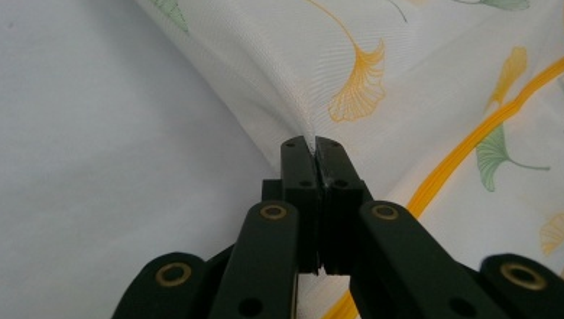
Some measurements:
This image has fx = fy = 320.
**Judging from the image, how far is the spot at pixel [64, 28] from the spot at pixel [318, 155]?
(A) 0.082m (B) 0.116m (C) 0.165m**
B

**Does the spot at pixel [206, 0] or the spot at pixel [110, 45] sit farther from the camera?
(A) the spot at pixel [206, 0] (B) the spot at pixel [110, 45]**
B

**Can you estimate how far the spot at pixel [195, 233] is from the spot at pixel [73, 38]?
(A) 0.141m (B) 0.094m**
B

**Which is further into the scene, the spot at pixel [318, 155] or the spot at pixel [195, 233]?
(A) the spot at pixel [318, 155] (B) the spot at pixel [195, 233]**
B

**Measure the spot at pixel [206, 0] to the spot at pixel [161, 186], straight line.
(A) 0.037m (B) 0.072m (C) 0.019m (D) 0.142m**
B

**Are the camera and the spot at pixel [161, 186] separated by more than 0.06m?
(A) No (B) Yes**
B

